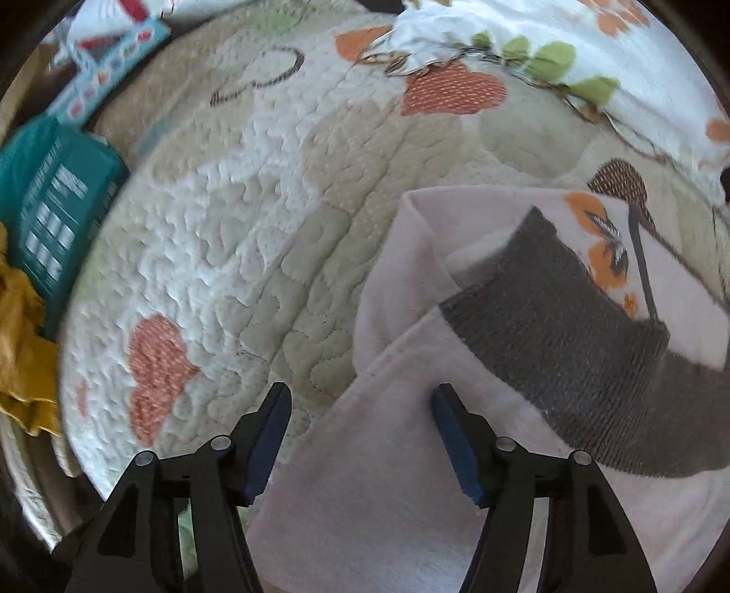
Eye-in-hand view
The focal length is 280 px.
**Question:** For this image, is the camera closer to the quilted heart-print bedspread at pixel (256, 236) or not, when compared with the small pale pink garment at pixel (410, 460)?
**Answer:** No

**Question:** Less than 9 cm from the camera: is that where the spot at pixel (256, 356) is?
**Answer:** No

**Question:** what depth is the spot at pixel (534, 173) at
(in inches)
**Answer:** About 5 in

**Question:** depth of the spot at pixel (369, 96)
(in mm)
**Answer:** About 167 mm

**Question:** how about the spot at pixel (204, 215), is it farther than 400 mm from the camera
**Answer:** No

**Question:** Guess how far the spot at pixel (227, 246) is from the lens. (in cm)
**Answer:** About 16 cm

